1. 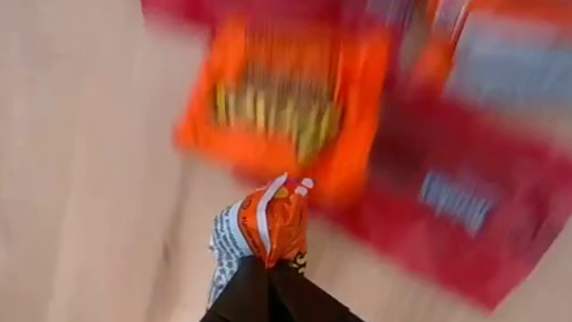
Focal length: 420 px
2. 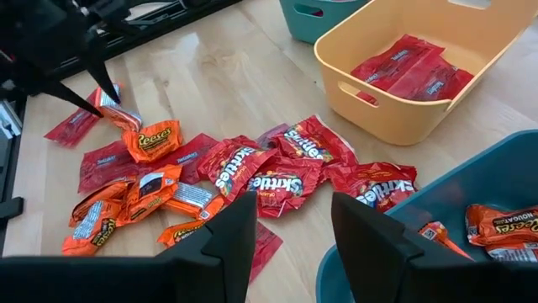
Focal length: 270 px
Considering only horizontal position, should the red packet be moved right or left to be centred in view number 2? Right.
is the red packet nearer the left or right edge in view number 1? Right.
